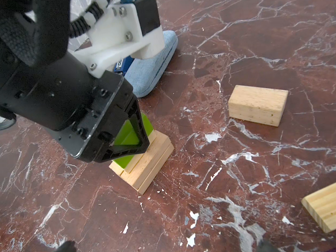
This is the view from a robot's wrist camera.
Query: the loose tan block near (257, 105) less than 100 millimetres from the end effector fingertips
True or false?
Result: False
